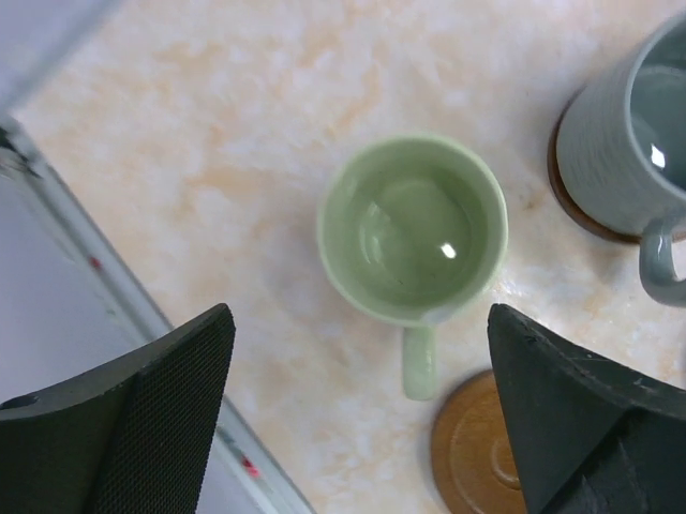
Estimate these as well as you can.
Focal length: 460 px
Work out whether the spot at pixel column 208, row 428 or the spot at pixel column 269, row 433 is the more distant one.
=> the spot at pixel column 269, row 433
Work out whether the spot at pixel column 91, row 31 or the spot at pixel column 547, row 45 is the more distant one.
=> the spot at pixel column 91, row 31
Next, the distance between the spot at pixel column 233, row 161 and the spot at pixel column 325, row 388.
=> 169 mm
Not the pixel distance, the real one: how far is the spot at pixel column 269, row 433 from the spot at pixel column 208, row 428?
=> 208 mm
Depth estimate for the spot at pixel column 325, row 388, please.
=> 312 mm
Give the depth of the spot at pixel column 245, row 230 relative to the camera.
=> 325 mm
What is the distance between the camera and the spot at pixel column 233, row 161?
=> 328 mm
